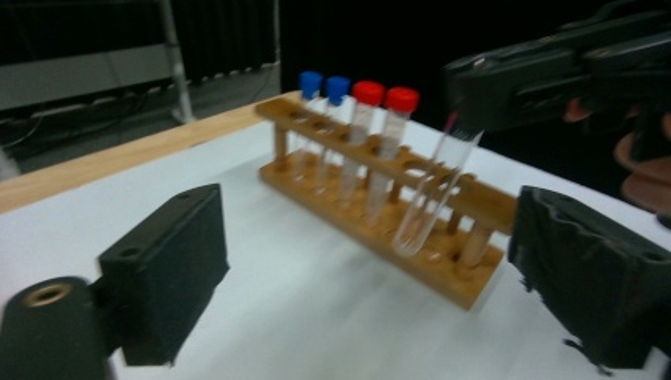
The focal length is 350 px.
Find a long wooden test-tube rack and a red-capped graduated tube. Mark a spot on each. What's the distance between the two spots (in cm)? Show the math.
Long wooden test-tube rack: pixel (454, 262), depth: about 27.5 cm
Red-capped graduated tube: pixel (401, 98), depth: about 23.8 cm
Offset across the image: about 13.1 cm
Depth offset = 27.5 - 23.8 = 3.7 cm
Distance = sqrt(offset across the image^2 + depth offset^2) = sqrt(13.1^2 + 3.7^2) = 13.6 cm
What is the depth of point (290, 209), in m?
0.34
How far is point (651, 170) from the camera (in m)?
0.16
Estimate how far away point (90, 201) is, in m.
0.32
